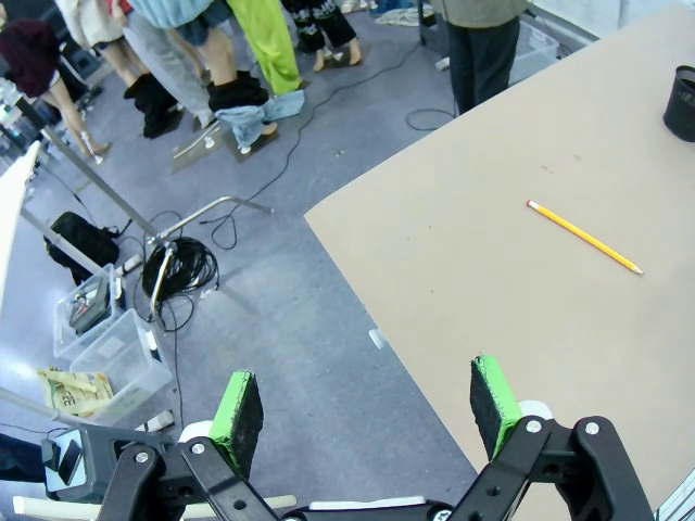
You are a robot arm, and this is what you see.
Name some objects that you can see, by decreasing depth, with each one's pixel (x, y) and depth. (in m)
metal stand: [214, 136]; 2.397 m
mannequin: [313, 18]; 2.056 m
black backpack: [99, 245]; 2.005 m
mannequin: [162, 55]; 1.991 m
mannequin: [264, 25]; 1.857 m
black cable coil: [192, 266]; 1.850 m
mannequin: [89, 24]; 1.810 m
clear plastic bin: [536, 50]; 1.792 m
clear plastic bin: [67, 345]; 1.779 m
clear plastic bin: [129, 353]; 1.721 m
metal stand: [23, 402]; 0.993 m

